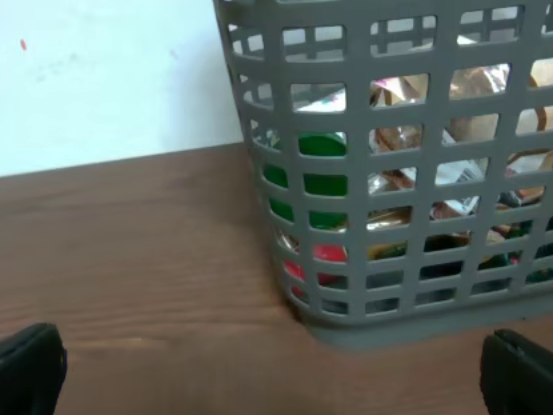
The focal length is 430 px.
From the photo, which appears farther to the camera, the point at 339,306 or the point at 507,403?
the point at 339,306

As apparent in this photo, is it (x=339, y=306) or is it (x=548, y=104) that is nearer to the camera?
(x=548, y=104)

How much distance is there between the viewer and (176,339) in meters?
0.326

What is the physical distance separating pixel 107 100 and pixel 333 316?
1.456 ft

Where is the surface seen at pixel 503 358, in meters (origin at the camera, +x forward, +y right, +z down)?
(0.087, 0.045, 0.030)

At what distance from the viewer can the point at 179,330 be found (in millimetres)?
334

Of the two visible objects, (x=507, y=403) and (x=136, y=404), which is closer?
(x=507, y=403)

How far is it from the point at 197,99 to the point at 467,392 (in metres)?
0.468

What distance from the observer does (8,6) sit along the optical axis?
19.41 inches

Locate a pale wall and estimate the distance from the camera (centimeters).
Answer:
(17, 64), 52.9 centimeters

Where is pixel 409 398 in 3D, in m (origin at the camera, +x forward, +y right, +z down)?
(0.271, 0.083, 0.118)

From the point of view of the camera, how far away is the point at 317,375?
0.290m

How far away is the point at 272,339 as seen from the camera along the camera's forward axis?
1.047ft

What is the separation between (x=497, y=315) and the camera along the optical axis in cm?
31.0

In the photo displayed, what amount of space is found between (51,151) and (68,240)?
206 millimetres

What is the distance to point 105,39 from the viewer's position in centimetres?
52.8

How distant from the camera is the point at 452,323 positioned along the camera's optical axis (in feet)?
1.009

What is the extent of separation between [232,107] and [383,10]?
0.453 metres
